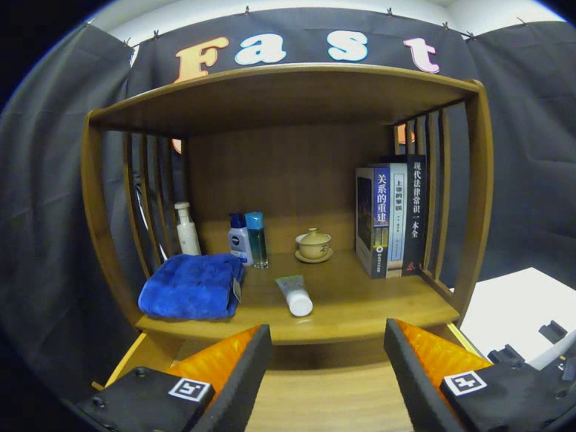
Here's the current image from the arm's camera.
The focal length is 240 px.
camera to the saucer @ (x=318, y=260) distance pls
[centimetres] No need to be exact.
55 centimetres.

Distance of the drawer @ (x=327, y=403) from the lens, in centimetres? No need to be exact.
31 centimetres.

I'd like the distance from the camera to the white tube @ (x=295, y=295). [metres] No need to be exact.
0.36 metres.

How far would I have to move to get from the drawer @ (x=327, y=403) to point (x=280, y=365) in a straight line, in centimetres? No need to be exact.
13 centimetres.

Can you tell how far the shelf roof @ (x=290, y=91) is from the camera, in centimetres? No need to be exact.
31 centimetres.

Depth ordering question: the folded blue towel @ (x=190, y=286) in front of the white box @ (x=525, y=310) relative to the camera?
Yes.

